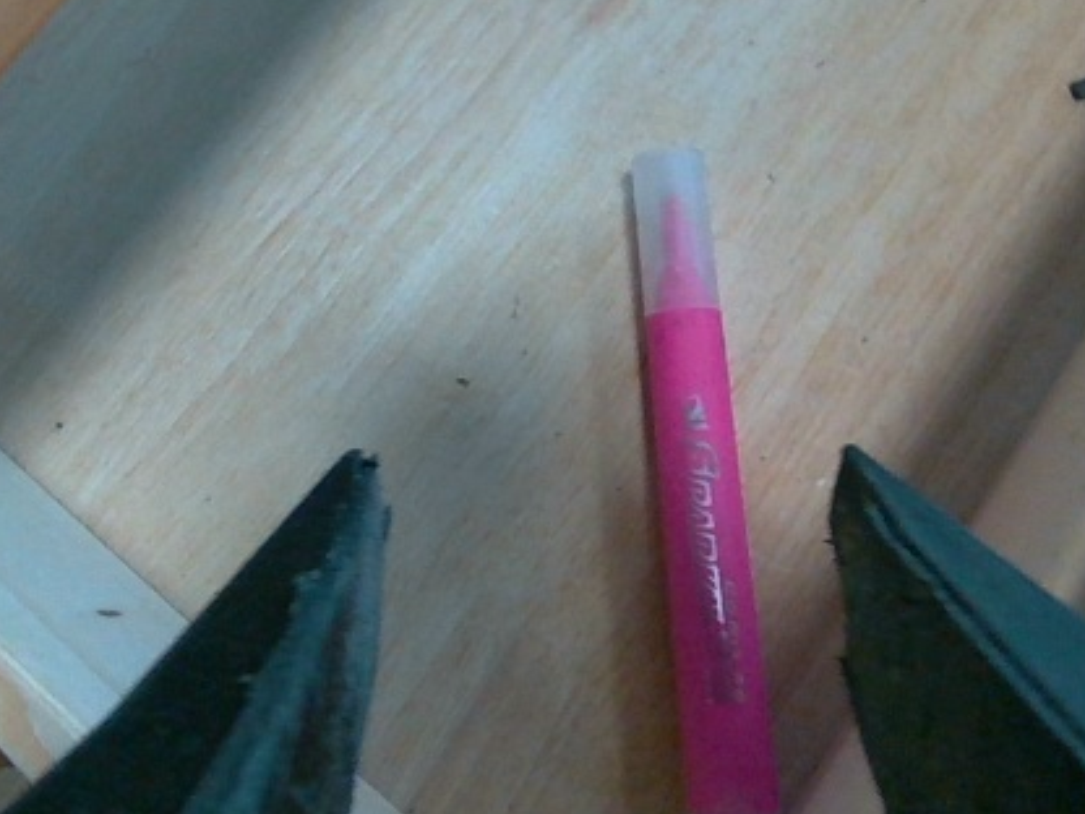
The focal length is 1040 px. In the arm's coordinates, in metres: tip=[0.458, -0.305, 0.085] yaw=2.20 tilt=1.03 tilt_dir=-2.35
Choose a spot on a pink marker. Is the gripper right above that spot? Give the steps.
Pink marker: at (702, 564)
Spot straight below the gripper: (667, 665)
Gap right in the image ≈ 0.008 m
Gap up in the image ≈ 0.018 m
Image right, in the arm's axes = (cos(yaw), sin(yaw)) = (cos(2.20), sin(2.20)) = (-0.589, 0.808)
Image up, in the arm's axes = (-sin(yaw), cos(yaw)) = (-0.808, -0.589)
Move = gap right * image right + gap up * image up = 0.008 * (-0.589, 0.808) + 0.018 * (-0.808, -0.589) = (-0.019, -0.004) m
Goal = tip + move = (0.458, -0.305) + (-0.019, -0.004) = (0.439, -0.309) m
Distance to move = sqrt((-0.019)^2 + (-0.004)^2) = 0.019 m
Lined up (within 0.02 m)? 0.019 < 0.02, so yes
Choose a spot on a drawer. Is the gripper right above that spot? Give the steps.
Drawer: at (439, 173)
Spot straight below the gripper: (667, 665)
Gap right in the image ≈ -0.045 m
Gap up in the image ≈ 0.110 m
Image right, in the arm's axes = (cos(yaw), sin(yaw)) = (cos(2.20), sin(2.20)) = (-0.589, 0.808)
Image up, in the arm's axes = (-sin(yaw), cos(yaw)) = (-0.808, -0.589)
Move = gap right * image right + gap up * image up = -0.045 * (-0.589, 0.808) + 0.110 * (-0.808, -0.589) = (-0.062, -0.101) m
Goal = tip + move = (0.458, -0.305) + (-0.062, -0.101) = (0.396, -0.406) m
Distance to move = sqrt((-0.062)^2 + (-0.101)^2) = 0.119 m
Lined up (within 0.02 m)? 0.119 >= 0.02, so no
